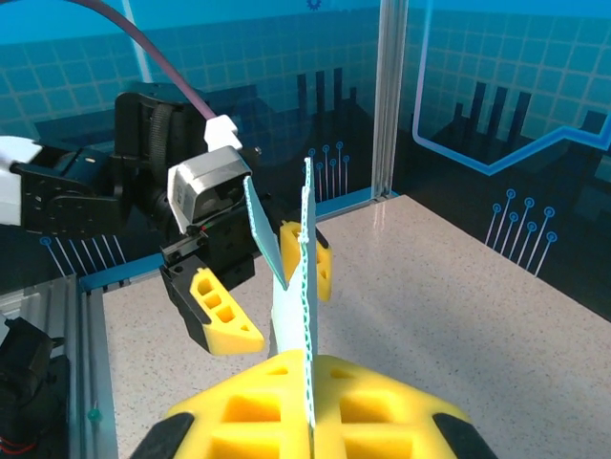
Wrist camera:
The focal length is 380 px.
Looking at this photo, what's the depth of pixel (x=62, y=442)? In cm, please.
I'd say 44.9 centimeters.

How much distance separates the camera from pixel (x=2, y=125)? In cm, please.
Pixel (x=2, y=125) sits about 56.3 centimeters away.

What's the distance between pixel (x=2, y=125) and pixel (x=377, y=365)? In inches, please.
Estimated: 26.2 inches.

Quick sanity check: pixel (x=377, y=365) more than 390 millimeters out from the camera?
Yes

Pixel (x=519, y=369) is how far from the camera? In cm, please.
Roughly 51.4 centimeters.

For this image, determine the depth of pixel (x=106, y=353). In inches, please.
22.5 inches or so.

